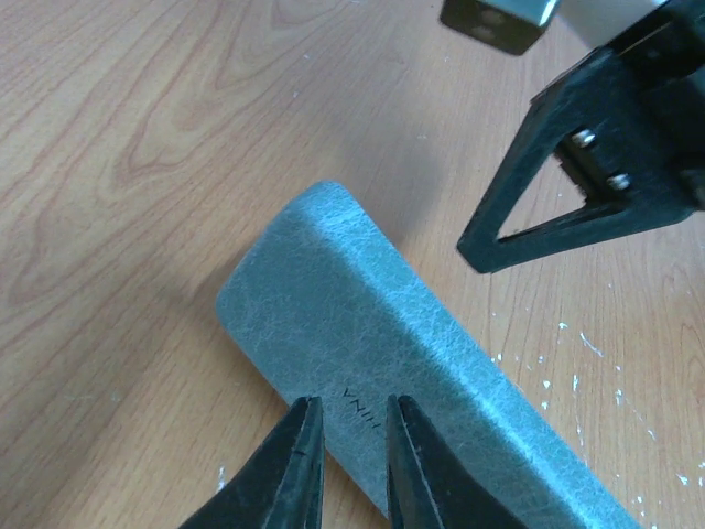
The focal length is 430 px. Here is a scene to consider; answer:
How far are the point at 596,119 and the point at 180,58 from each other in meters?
0.19

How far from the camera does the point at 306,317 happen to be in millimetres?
125

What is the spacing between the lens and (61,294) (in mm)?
143

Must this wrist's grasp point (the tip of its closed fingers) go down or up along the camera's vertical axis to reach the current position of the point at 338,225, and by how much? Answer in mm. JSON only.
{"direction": "up", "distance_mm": 45}

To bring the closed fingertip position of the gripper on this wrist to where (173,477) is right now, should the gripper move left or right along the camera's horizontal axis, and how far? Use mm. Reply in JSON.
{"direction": "left", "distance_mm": 57}

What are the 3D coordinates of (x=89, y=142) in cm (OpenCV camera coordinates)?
(-10.3, -4.9, 17.0)

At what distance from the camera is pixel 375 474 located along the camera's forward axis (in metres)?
0.14

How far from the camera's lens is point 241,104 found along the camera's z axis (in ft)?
0.71

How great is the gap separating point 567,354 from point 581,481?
0.15 m

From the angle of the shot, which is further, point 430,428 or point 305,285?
point 305,285

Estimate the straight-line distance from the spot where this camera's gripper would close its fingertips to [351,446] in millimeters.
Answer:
52

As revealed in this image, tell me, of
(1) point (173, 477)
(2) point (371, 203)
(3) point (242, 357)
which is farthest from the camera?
(2) point (371, 203)

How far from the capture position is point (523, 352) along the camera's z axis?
234mm

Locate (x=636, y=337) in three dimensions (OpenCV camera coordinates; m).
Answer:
(0.196, 0.049, 0.292)

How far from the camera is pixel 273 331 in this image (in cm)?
13.5

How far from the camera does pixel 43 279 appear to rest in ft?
0.47

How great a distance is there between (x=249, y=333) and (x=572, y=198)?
291 mm

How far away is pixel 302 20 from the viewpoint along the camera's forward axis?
0.883 ft

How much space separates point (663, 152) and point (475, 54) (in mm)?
257

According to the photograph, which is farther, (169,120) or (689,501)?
(689,501)

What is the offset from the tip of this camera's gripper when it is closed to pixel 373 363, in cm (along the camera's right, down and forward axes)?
(0.6, -0.8, 2.5)

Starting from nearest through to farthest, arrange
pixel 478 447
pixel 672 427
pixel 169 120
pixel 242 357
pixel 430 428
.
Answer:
pixel 430 428, pixel 478 447, pixel 242 357, pixel 169 120, pixel 672 427

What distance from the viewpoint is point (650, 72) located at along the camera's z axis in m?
0.14

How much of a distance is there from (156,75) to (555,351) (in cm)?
25.4

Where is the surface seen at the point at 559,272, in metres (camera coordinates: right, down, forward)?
(0.138, 0.004, 0.282)

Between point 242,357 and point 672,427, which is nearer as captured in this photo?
point 242,357
